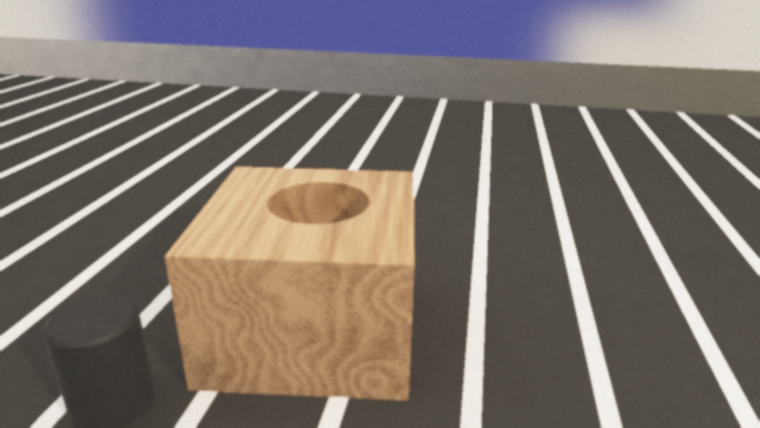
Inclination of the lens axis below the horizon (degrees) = 26 deg
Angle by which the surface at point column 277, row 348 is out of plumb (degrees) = 0 deg
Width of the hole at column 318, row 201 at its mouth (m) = 0.044 metres
